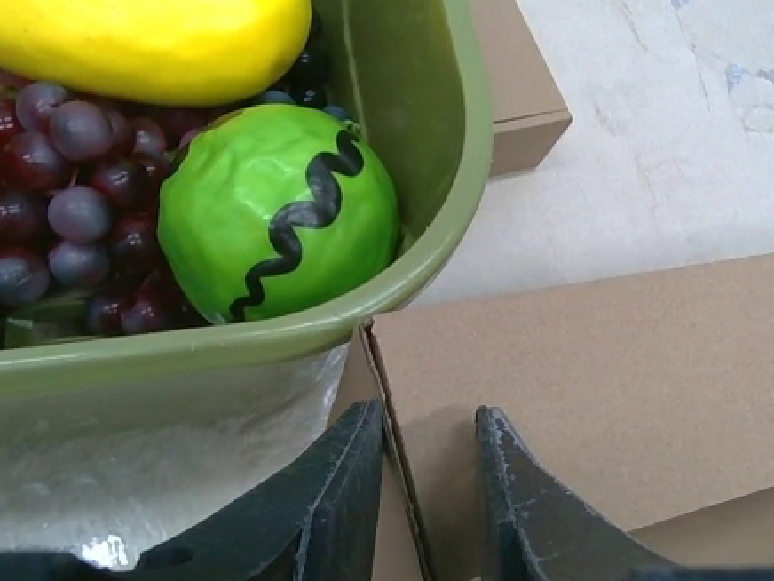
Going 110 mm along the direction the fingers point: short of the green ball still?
No
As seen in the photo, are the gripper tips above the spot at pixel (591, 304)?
No.
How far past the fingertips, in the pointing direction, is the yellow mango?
The yellow mango is 154 mm ahead.
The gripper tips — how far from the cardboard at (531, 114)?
I estimate 240 mm.
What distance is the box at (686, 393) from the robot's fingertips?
63 mm away.
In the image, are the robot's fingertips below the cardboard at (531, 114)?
Yes.
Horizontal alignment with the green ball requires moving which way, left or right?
Left.
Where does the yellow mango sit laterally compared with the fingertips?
My estimate is 117 mm to the left.
